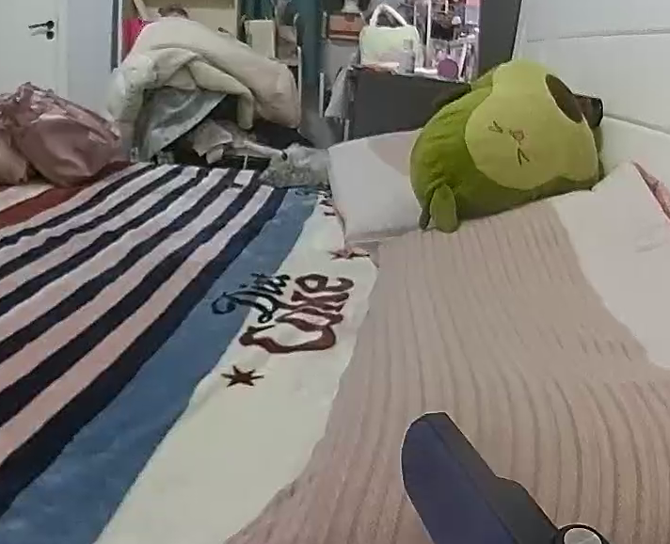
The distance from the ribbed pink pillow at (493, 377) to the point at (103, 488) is 28cm.
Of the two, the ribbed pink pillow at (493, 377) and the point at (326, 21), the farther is the point at (326, 21).
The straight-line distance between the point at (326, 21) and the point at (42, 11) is 167cm.
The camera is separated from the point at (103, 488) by 36cm.
